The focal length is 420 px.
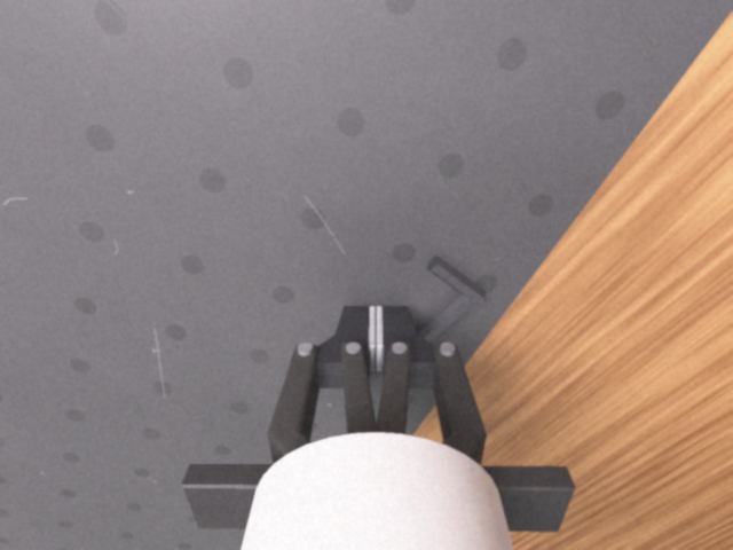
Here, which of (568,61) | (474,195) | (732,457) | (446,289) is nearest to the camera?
(568,61)

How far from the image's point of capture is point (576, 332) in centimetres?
17.7

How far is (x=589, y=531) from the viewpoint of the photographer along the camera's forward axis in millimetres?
263

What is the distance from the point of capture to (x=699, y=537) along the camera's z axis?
0.881 feet

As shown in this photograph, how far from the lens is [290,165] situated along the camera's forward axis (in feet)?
0.441

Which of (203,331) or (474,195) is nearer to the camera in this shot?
(474,195)

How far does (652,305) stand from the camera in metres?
0.169

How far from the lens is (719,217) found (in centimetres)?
14.9

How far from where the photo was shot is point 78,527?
0.819 feet

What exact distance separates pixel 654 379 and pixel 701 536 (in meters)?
0.162

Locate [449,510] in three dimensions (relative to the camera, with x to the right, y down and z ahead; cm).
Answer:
(1.4, 4.0, 7.2)

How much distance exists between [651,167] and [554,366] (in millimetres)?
90

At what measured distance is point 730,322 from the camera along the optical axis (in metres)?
0.174

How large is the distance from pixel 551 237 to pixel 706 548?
277 mm

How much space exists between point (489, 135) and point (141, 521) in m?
0.278

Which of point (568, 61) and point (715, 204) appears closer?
point (568, 61)

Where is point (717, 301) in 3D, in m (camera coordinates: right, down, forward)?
(0.140, 0.011, 0.169)
